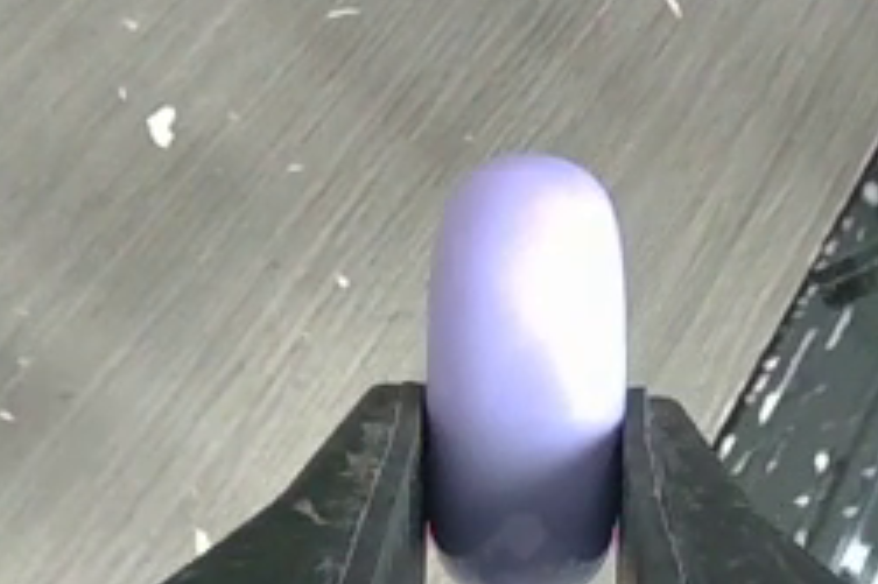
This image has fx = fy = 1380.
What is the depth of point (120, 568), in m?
0.327
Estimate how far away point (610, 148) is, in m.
0.432
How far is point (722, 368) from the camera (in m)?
0.442
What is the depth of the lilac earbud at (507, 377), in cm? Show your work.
Physical span ≈ 1.9 cm
Edge pixels: (428, 377), (624, 377)
Span in the image = 624 - 428 = 196 px
Depth = focal length × physical span / span in the image = 1380 × 1.9 / 196 = 13.4 cm
